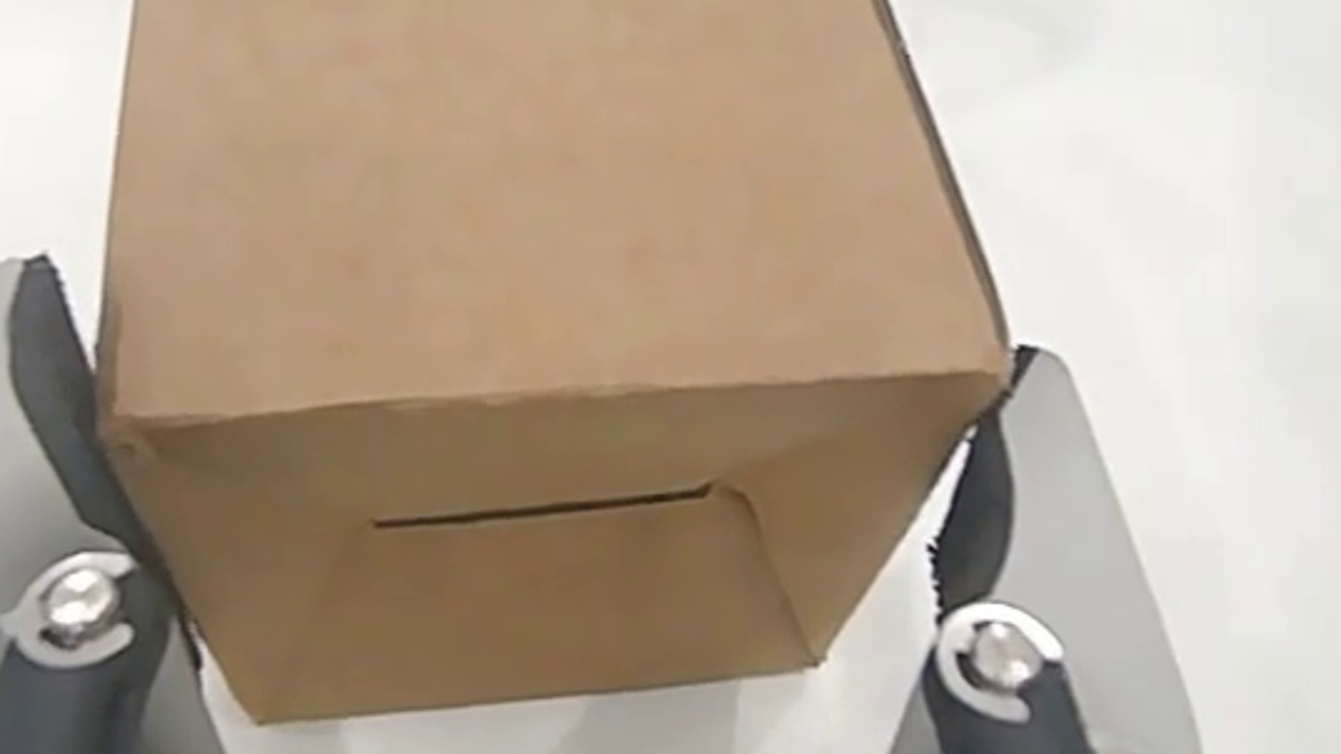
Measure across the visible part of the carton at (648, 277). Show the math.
True size ≈ 8.0 cm
Edges: (105, 294), (986, 267)
Apparent size = sqrt((986 - 105)^2 + (294 - 267)^2) = 881 px
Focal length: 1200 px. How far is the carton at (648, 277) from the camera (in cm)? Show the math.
Depth = focal length * true size / apparent size = 1200 * 8.0 / 881 = 10.9 cm
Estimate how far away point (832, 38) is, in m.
0.124
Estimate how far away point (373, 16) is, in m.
0.124
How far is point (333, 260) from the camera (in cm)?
10.7
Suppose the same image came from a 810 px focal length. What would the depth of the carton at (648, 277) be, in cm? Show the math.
Depth = focal length * true size / apparent size = 810 * 8.0 / 881 = 7.4 cm
